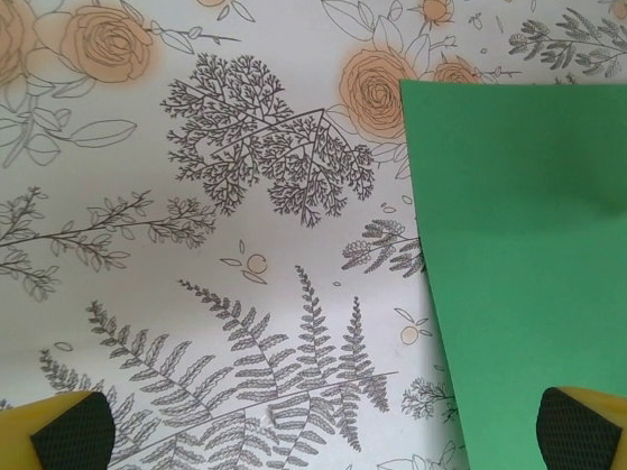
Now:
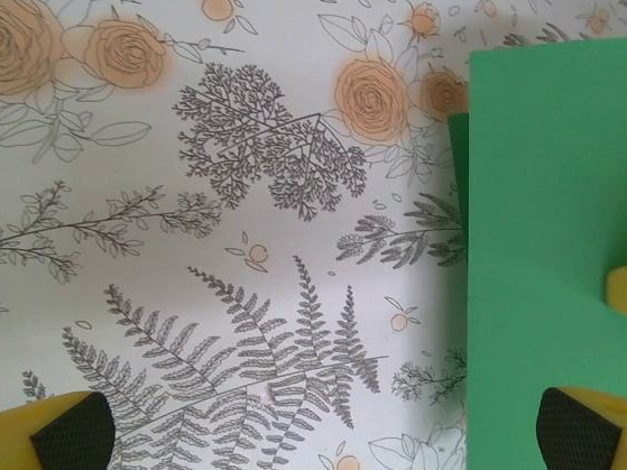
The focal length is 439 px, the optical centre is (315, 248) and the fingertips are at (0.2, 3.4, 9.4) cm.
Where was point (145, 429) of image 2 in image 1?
[133, 458]
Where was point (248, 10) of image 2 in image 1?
out of view
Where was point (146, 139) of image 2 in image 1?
[131, 139]
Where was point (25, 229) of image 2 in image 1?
out of view
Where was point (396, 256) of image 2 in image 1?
[406, 263]
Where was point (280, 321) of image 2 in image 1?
[281, 337]
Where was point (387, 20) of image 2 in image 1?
[396, 6]
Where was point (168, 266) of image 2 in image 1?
[158, 279]
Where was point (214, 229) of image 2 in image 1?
[208, 238]
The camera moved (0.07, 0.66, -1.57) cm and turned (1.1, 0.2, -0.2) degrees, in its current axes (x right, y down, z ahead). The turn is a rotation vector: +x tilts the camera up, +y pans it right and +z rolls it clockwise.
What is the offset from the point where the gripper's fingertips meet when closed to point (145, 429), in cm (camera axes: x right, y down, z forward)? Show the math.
In image 1: (133, 458)
Lens distortion: small
Without the rotation = (133, 458) rotated by (-1.1, -0.2, 0.2) degrees = (129, 468)
Shift in y = 468 - 429 = 39 px
Pixels from centre = 468 - 248 = 220 px
Depth = (focal length * move down - pixels from centre * move ahead) / shift = (439 * 0.66 - 220 * (-1.57)) / 39 = (289.74 - (-345.4)) / 39 = 635.14 / 39 = 16.3 cm
Right of the camera = (x - centre x) * depth / focal length = (145 - 315) * 16.3 / 439 = -6.3 cm
Down from the camera = (y - centre y) * depth / focal length = (429 - 248) * 16.3 / 439 = 6.7 cm
Offset = (right, down, depth) - fingertips = (-6.3, 6.7, 16.3) - (0.2, 3.4, 9.4) = (-6.5, 3.3, 6.9) cm
Between the fingers? no
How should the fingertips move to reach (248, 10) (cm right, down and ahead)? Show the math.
In image 1: out of view, so can't triangulate
Depth ≈ 18.3 cm
Right of the camera = (x - centre x) * depth / focal length = (248 - 315) * 18.3 / 439 = -2.8 cm
Down from the camera = (y - centre y) * depth / focal length = (10 - 248) * 18.3 / 439 = -9.9 cm
Offset = (right, down, depth) - fingertips = (-2.8, -9.9, 18.3) - (0.2, 3.4, 9.4) = (-3.0, -13.3, 8.9) cm
Between the fingers? no
